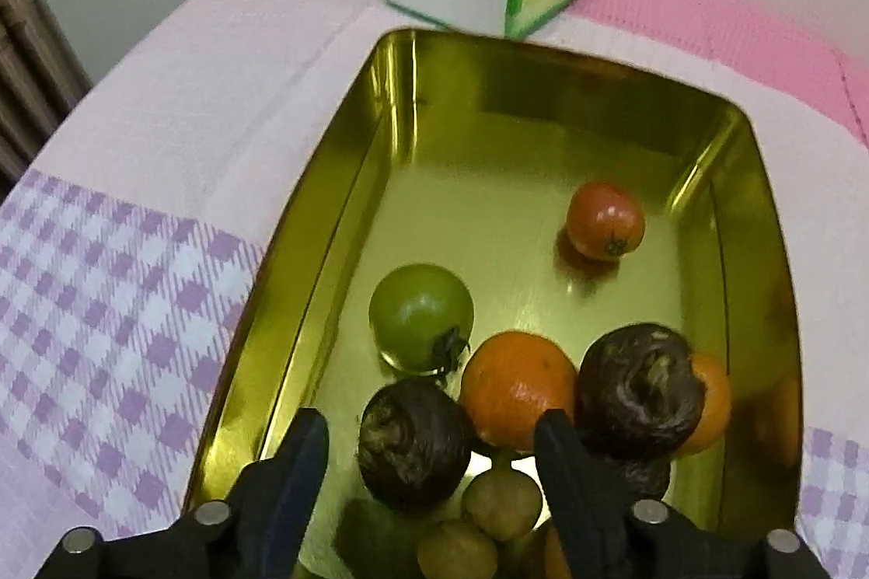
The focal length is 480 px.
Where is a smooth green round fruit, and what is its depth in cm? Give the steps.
Pixel: (420, 306)
Edge pixels: (369, 318), (472, 318)
Span in the image = 472 - 369 = 103 px
Real span ≈ 3.3 cm
Depth = focal length · real span / span in the image = 480 · 3.3 / 103 = 15.4 cm
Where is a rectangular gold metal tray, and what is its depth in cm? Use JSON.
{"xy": [455, 152], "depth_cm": 21.9}
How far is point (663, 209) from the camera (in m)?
0.207
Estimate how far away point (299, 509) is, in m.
0.088
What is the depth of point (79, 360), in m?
0.173
